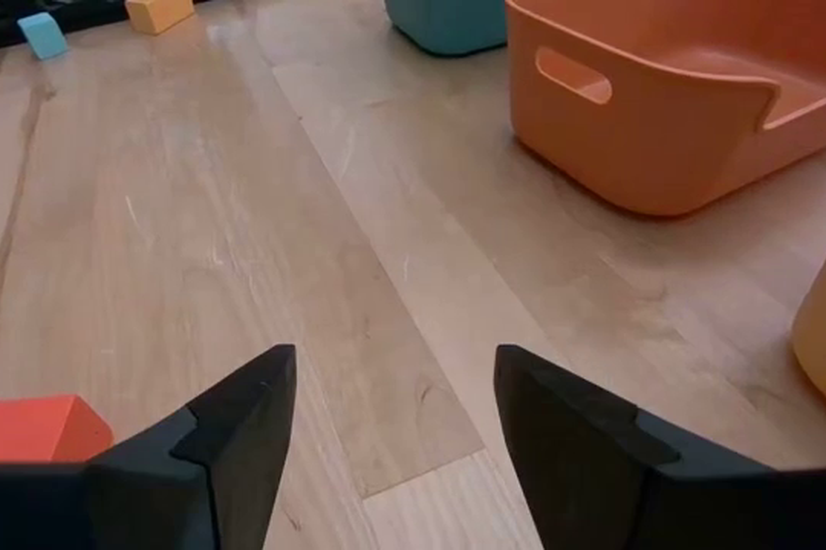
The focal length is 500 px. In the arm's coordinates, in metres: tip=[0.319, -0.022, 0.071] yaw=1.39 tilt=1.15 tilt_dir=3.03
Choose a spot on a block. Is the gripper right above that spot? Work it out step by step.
Block: pixel (25, 430)
Where the gripper would land: (419, 499)
Offset right in the picture ≈ -0.127 m
Offset up in the picture ≈ 0.016 m
Picture right, in the arm's axes = (cos(yaw), sin(yaw)) = (cos(1.39), sin(1.39)) = (0.180, 0.984)
Picture up, in the arm's axes = (-sin(yaw), cos(yaw)) = (-0.984, 0.180)
Move = offset right · picture right + offset up · picture up = -0.127 · (0.180, 0.984) + 0.016 · (-0.984, 0.180) = (-0.039, -0.122) m
New position = tip + move = (0.319, -0.022) + (-0.039, -0.122) = (0.280, -0.144) m
Distance to move = √((-0.039)² + (-0.122)²) = 0.128 m
Lined up (within 0.02 m)? 0.128 ≥ 0.02, so no
